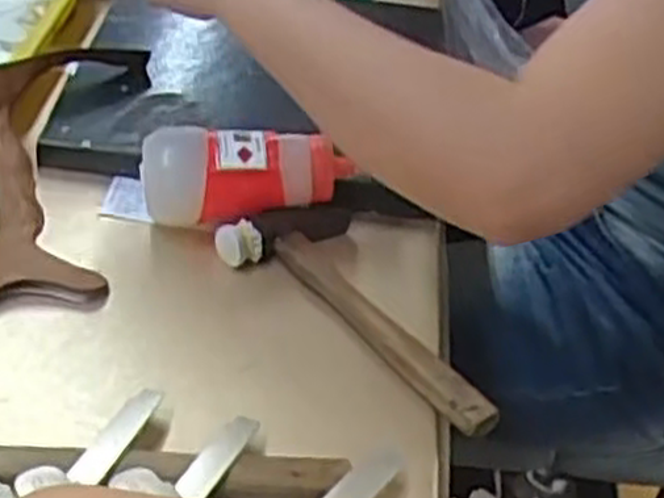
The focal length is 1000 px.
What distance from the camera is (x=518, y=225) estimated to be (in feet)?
1.751

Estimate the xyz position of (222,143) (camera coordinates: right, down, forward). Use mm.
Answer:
(-71, -69, 651)

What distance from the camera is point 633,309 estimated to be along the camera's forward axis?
0.782 metres

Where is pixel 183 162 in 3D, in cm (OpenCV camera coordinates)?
(-9.8, -5.7, 65.5)

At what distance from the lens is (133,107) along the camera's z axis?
753 millimetres

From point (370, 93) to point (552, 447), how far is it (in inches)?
16.17

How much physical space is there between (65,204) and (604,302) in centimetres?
41.6

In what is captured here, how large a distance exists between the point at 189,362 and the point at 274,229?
0.126 m

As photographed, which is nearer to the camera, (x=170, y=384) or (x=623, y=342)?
(x=170, y=384)

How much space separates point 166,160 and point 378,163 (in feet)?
0.549

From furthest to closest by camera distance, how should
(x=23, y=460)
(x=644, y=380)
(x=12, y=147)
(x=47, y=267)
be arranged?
(x=644, y=380) > (x=12, y=147) > (x=47, y=267) > (x=23, y=460)

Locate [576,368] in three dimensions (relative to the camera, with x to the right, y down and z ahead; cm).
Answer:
(19.0, 9.3, 78.4)

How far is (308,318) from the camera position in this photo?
24.63 inches

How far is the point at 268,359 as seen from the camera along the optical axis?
0.592 meters

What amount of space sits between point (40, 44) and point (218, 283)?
0.314 m

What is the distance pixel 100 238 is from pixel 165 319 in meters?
0.086

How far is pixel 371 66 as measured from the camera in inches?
21.54

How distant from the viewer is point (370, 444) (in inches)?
21.66

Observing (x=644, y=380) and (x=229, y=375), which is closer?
(x=229, y=375)

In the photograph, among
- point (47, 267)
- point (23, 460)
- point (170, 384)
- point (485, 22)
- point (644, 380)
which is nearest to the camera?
point (23, 460)

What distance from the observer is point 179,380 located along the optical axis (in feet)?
1.852

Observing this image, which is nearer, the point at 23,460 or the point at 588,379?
the point at 23,460

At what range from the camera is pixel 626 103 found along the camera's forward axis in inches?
20.74
